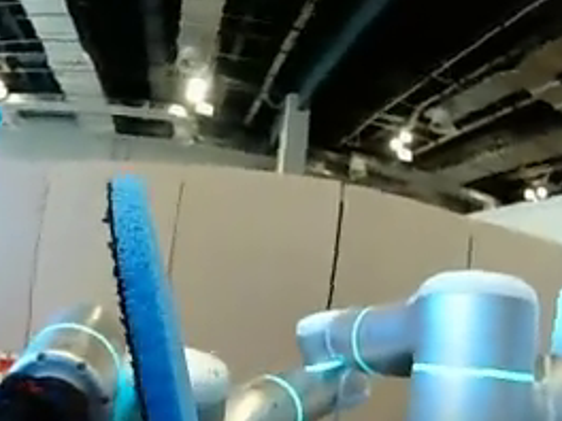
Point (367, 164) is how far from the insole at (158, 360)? approximately 9.31 m
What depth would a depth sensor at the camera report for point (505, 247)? approximately 2.30 m
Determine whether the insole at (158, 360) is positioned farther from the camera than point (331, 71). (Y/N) N
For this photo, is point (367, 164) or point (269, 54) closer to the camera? point (269, 54)
